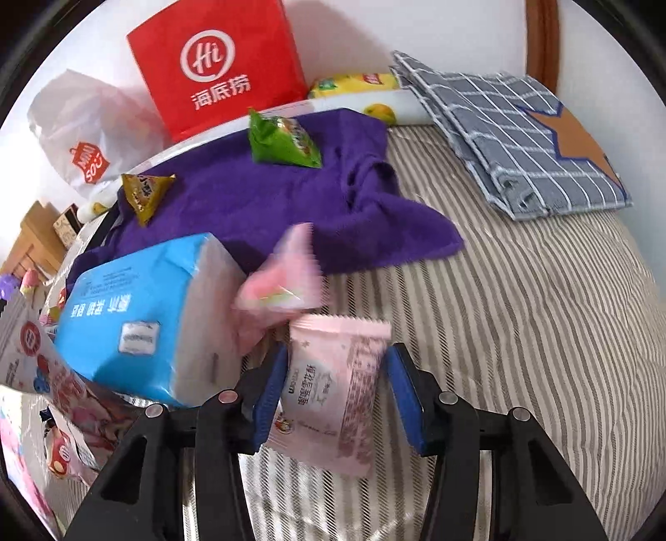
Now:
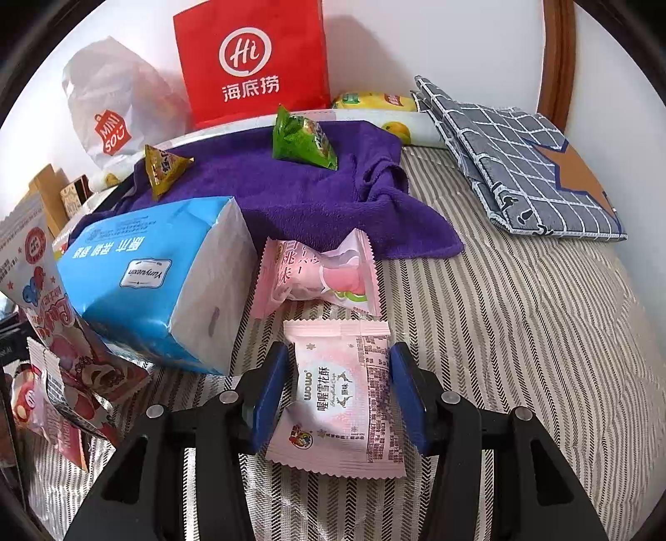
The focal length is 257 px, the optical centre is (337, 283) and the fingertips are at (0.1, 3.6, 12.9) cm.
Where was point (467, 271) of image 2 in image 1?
[468, 269]
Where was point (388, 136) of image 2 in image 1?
[371, 121]
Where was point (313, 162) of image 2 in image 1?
[295, 162]
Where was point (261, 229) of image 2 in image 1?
[247, 257]
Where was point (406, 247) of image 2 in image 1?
[402, 253]
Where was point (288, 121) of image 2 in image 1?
[262, 124]
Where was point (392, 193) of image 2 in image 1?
[380, 199]
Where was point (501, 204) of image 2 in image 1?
[500, 188]
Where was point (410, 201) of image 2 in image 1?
[401, 202]
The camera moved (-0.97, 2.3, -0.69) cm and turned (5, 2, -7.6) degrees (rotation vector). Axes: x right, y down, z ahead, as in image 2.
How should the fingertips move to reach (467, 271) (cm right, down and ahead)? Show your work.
Match in image 1: (468, 269)
Lens distortion: small
Without the rotation = (468, 269) rotated by (-5, -2, 7.6) degrees = (456, 308)
Shift in y = 308 − 271 = 37 px
Pixels from centre = 308 − 283 = 25 px
Depth = (focal length × move down − pixels from centre × move ahead) / shift = (257 × 2.3 − 25 × (-0.69)) / 37 = (591.1 − (-17.25)) / 37 = 608.35 / 37 = 16.4 cm
Right of the camera ≈ 9.1 cm
Down from the camera ≈ -0.8 cm
Offset = (right, down, depth) − fingertips = (9.1, -0.8, 16.4) − (0.1, 3.6, 12.9) = (9.0, -4.4, 3.5) cm
Is that point where the fingertips would close? no
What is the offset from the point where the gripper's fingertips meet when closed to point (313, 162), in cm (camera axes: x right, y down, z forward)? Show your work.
Match in image 1: (295, 162)
Lens distortion: small
Without the rotation = (295, 162) rotated by (-5, -2, 7.6) degrees = (302, 183)
Shift in y = 183 − 162 = 21 px
Pixels from centre = 183 − 283 = -100 px
Depth = (focal length × move down − pixels from centre × move ahead) / shift = (257 × 2.3 − (-100) × (-0.69)) / 21 = (591.1 − 69) / 21 = 522.1 / 21 = 24.9 cm
Right of the camera ≈ -2.5 cm
Down from the camera ≈ -12.8 cm
Offset = (right, down, depth) − fingertips = (-2.5, -12.8, 24.9) − (0.1, 3.6, 12.9) = (-2.6, -16.4, 12.0) cm
Is that point where the fingertips would close? no
